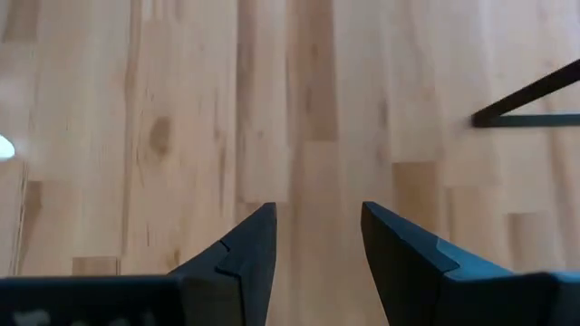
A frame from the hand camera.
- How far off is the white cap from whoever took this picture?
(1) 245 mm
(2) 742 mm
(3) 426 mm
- 1
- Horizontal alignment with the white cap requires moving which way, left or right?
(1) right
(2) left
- 2
